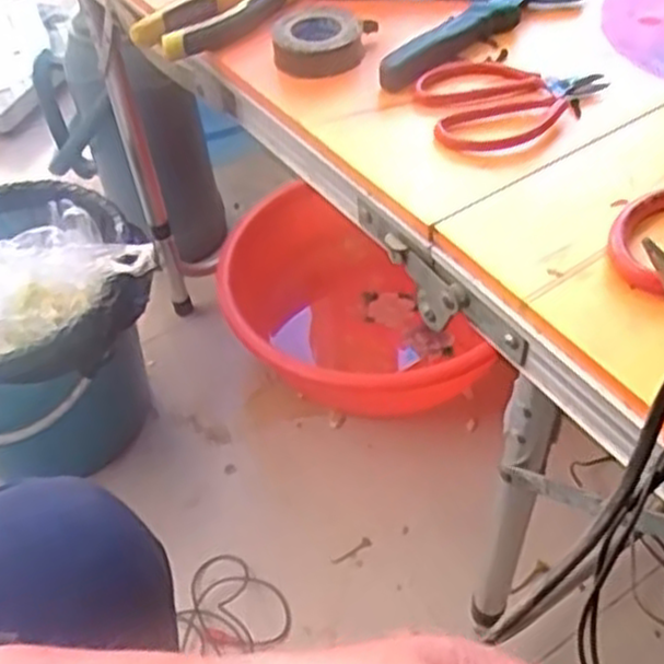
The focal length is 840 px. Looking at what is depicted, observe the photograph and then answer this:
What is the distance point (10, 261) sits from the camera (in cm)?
86.1

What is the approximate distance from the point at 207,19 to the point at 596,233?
0.947ft

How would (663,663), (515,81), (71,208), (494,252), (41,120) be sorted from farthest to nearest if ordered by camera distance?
(41,120), (71,208), (663,663), (515,81), (494,252)

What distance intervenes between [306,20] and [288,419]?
581mm

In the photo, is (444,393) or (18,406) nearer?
(18,406)

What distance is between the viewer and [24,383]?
807 millimetres

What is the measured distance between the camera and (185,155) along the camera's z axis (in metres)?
1.052

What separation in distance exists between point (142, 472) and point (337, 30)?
628 mm

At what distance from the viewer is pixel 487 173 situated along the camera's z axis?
42.1 centimetres

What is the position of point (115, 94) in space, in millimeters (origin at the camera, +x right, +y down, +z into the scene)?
(-230, -252, 879)

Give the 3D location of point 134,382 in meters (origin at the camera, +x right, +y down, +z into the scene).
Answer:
(-0.236, 0.060, 0.993)

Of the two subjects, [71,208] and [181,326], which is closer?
[71,208]

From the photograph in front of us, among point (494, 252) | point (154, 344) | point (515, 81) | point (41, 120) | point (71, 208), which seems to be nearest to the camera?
point (494, 252)

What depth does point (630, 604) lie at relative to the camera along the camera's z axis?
82.4cm

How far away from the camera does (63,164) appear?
1.038 metres

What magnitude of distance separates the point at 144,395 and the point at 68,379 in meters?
0.205

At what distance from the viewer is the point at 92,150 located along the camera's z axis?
111.0cm

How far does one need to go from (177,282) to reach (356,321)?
0.241 metres

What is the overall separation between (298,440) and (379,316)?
0.193 metres

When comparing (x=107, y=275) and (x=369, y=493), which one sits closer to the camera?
(x=107, y=275)

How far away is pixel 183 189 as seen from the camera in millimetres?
1091

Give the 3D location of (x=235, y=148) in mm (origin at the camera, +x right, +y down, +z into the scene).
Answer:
(-145, -277, 1255)

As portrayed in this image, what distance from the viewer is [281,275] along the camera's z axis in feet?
3.748
